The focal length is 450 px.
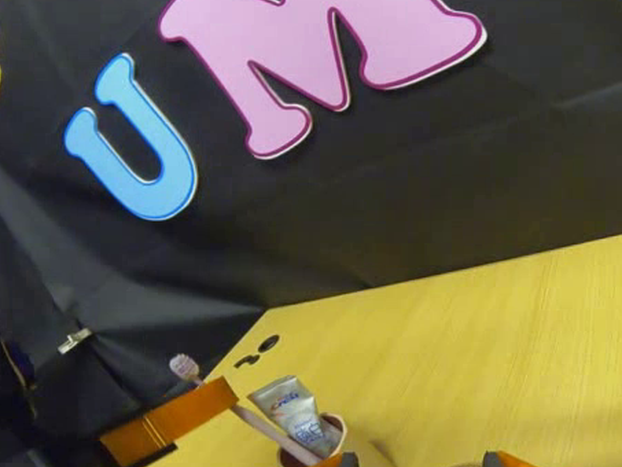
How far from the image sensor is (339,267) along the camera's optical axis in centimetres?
72.4

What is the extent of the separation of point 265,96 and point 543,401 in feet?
1.654

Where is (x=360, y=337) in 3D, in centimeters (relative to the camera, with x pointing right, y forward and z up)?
(7.2, 64.4, -17.7)

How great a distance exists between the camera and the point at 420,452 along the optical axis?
1.166 ft

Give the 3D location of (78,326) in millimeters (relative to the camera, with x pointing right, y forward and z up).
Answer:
(-673, 1105, -272)

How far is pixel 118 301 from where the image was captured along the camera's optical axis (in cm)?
107.3

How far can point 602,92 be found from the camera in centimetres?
34.8

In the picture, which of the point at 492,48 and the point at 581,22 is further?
the point at 492,48

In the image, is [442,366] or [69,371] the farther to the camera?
[69,371]

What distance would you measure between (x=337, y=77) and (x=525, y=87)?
8.30 inches

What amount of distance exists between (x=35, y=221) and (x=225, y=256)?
2.197ft

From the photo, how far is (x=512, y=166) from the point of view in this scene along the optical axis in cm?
45.9

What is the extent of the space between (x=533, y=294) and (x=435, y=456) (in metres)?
0.251

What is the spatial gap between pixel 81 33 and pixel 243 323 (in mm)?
791

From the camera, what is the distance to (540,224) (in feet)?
1.625

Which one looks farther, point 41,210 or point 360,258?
point 41,210

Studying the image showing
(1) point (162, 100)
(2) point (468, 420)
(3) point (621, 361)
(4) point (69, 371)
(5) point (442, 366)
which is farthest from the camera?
(4) point (69, 371)

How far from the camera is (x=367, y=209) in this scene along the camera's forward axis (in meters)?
0.605

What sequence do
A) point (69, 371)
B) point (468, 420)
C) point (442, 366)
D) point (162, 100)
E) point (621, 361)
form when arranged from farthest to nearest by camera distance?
point (69, 371)
point (162, 100)
point (442, 366)
point (468, 420)
point (621, 361)

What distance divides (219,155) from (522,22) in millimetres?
463

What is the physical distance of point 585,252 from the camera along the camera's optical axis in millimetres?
468

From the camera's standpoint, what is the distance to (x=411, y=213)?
57.8cm

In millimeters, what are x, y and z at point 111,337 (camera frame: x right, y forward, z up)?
(-560, 1095, -300)
